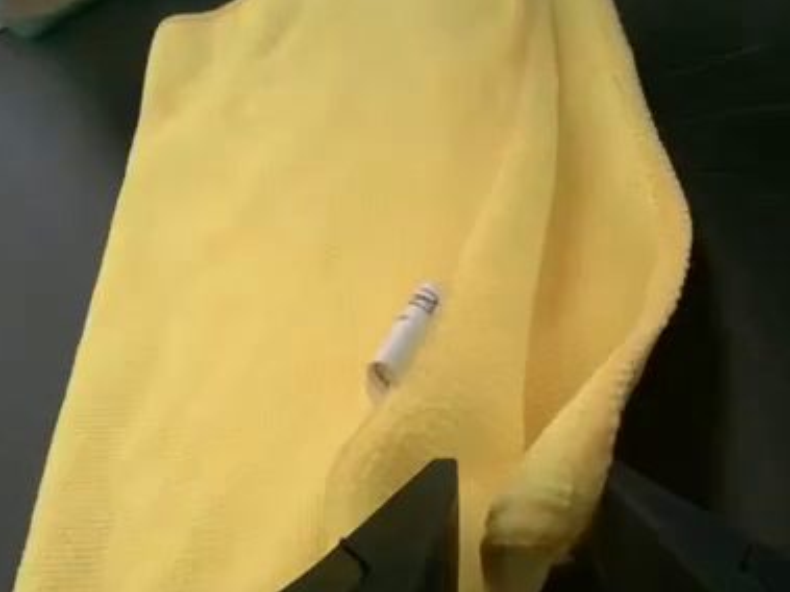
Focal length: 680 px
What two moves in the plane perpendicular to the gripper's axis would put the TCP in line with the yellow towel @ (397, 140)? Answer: 3.2 cm left / 5.2 cm up
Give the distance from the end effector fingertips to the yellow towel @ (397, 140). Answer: 14.7 cm
